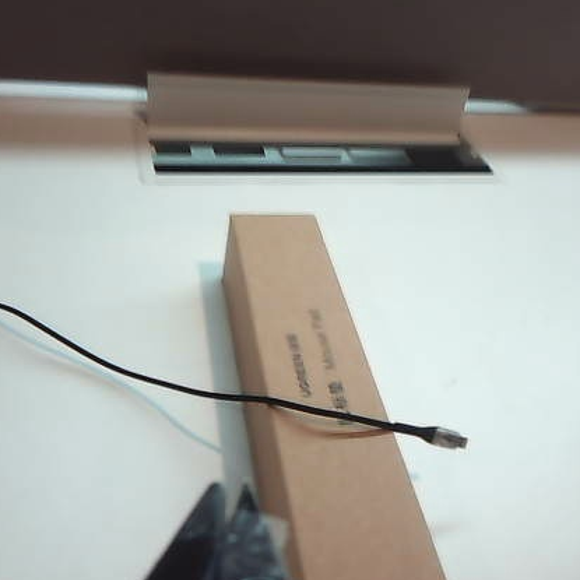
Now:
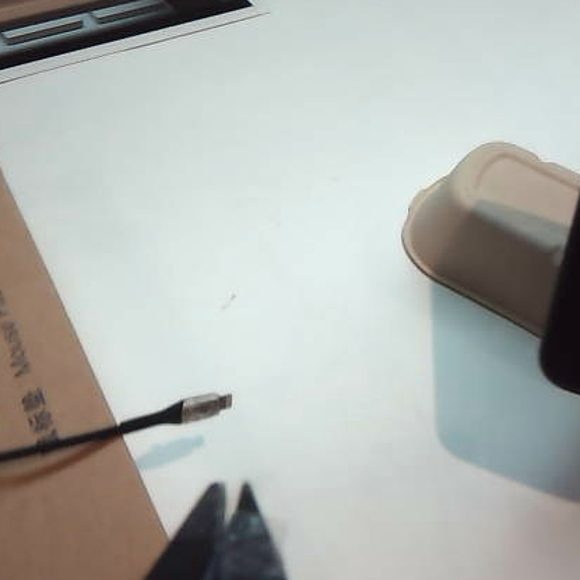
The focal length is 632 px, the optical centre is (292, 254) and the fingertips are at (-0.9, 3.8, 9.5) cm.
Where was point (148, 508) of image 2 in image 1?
[408, 484]
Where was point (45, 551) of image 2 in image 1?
[337, 485]
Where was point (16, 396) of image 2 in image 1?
[325, 381]
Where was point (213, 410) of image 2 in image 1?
[454, 444]
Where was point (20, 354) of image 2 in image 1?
[329, 356]
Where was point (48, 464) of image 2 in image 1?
[343, 431]
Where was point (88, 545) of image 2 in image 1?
[366, 492]
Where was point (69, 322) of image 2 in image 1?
[361, 347]
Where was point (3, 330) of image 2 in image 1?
[319, 337]
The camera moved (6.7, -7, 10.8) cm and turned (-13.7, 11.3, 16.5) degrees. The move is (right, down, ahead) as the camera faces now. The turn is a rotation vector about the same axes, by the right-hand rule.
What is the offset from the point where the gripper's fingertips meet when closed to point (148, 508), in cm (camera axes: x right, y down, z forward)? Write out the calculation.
Match in image 1: (408, 484)
Lens distortion: small
Without the rotation = (408, 484) rotated by (13.7, -11.3, -16.5) degrees = (316, 301)
Shift in y = 301 − 508 = -207 px
Pixels from centre = 301 − 254 = 47 px
Depth = (focal length × move down − pixels from centre × move ahead) ÷ shift = (632 × (-7) − 47 × 10.8) ÷ (-207) = (-4424 − 507.6) ÷ (-207) = -4931.6 ÷ (-207) = 23.8 cm
Right of the camera = (x − centre x) × depth ÷ focal length = (148 − 292) × 23.8 ÷ 632 = -5.4 cm
Down from the camera = (y − centre y) × depth ÷ focal length = (508 − 254) × 23.8 ÷ 632 = 9.6 cm
Offset = (right, down, depth) − fingertips = (-5.4, 9.6, 23.8) − (-0.9, 3.8, 9.5) = (-4.5, 5.8, 14.3) cm
Is that point where the fingertips would close? no
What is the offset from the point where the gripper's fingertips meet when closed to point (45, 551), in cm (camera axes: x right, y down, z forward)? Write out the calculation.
Match in image 1: (337, 485)
Lens distortion: small
Without the rotation = (337, 485) rotated by (13.7, -11.3, -16.5) degrees = (253, 322)
Shift in y = 322 − 551 = -229 px
Pixels from centre = 322 − 254 = 68 px
Depth = (focal length × move down − pixels from centre × move ahead) ÷ shift = (632 × (-7) − 68 × 10.8) ÷ (-229) = (-4424 − 734.4) ÷ (-229) = -5158.4 ÷ (-229) = 22.5 cm
Right of the camera = (x − centre x) × depth ÷ focal length = (45 − 292) × 22.5 ÷ 632 = -8.8 cm
Down from the camera = (y − centre y) × depth ÷ focal length = (551 − 254) × 22.5 ÷ 632 = 10.6 cm
Offset = (right, down, depth) − fingertips = (-8.8, 10.6, 22.5) − (-0.9, 3.8, 9.5) = (-7.9, 6.8, 13.0) cm
Is that point where the fingertips would close? no
